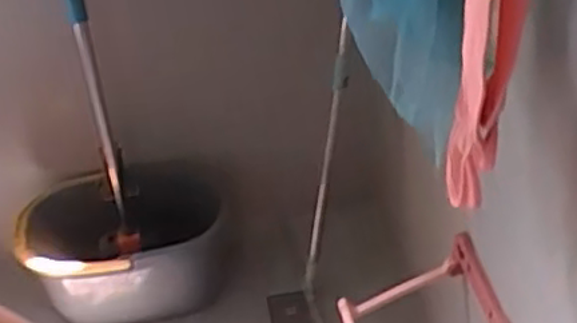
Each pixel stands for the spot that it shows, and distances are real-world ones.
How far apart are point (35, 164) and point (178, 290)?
0.388 m

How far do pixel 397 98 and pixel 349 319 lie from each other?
54.6cm

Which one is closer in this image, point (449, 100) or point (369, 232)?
point (449, 100)

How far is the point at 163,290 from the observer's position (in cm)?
164.3

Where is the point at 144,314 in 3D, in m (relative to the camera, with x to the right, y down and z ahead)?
(-0.297, 0.316, 1.687)

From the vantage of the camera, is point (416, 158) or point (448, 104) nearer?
point (448, 104)

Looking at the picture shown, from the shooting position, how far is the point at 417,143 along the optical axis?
1510mm

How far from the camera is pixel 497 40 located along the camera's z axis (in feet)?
2.605

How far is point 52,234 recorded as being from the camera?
5.344 ft

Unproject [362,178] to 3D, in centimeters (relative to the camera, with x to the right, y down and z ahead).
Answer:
(14.7, 3.3, 162.0)

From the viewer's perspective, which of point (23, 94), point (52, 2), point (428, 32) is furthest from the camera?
point (23, 94)

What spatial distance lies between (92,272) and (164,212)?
17.8 centimetres

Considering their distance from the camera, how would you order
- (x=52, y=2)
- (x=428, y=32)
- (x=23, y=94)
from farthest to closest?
1. (x=23, y=94)
2. (x=52, y=2)
3. (x=428, y=32)

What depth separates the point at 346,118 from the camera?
1523mm

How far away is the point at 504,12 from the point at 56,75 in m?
1.001

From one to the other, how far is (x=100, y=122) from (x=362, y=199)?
54.1cm

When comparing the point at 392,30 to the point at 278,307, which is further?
the point at 278,307

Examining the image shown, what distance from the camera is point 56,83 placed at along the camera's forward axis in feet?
5.055

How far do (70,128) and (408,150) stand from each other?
0.658 meters

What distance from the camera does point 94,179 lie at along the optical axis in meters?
1.636

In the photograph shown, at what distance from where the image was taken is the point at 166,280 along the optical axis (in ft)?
5.324

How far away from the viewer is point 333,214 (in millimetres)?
1685

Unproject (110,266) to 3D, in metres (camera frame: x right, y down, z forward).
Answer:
(-0.338, 0.198, 1.540)
